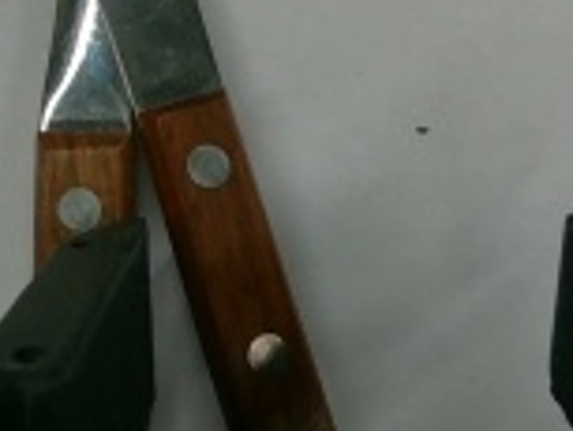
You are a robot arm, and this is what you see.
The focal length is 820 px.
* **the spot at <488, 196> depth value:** 12.8 centimetres
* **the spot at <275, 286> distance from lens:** 9.6 centimetres
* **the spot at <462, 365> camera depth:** 12.8 centimetres
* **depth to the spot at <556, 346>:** 9.9 centimetres
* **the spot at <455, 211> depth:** 12.8 centimetres
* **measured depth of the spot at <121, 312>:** 8.1 centimetres
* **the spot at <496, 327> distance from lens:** 12.9 centimetres
